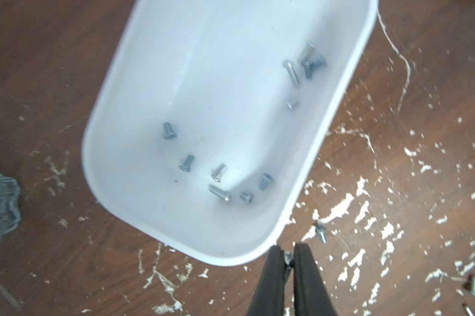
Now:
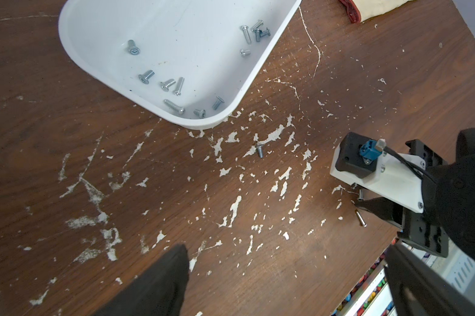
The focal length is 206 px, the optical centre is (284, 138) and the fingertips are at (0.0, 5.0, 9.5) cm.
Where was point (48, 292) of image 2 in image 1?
out of view
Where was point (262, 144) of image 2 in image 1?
[324, 222]
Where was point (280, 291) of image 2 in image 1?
out of view
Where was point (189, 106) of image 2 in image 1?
[235, 188]
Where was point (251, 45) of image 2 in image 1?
[300, 89]
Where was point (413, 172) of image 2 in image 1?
out of view
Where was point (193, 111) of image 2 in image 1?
[239, 196]
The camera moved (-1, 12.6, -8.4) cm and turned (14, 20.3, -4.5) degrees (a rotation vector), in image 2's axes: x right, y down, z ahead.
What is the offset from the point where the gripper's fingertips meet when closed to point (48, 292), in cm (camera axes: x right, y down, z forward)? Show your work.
Match in image 1: out of view, so can't triangulate
Depth: about 18.2 cm
Right of the camera: about -21.0 cm
Down from the camera: about 12.8 cm
Offset = (right, down, depth) - fingertips = (-21.0, 12.8, 18.2) - (0.0, 5.0, 9.5) = (-21.0, 7.8, 8.7) cm
Between the fingers? no
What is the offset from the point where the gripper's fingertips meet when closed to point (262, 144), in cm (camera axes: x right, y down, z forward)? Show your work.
Match in image 1: (324, 222)
Lens distortion: small
Without the rotation = (324, 222) rotated by (-14, -20.3, 4.5) degrees = (240, 289)
Shift in y = 289 - 144 = 145 px
Pixels from centre = 289 - 138 = 151 px
Depth = (focal length * move down - pixels from centre * move ahead) / shift = (206 * 12.6 - 151 * (-8.4)) / 145 = (2595.6 - (-1268.4)) / 145 = 3864 / 145 = 26.6 cm
Right of the camera: about -2.9 cm
Down from the camera: about 0.6 cm
Offset = (right, down, depth) - fingertips = (-2.9, 0.6, 26.6) - (0.0, 5.0, 9.5) = (-2.9, -4.4, 17.1) cm
Between the fingers? no
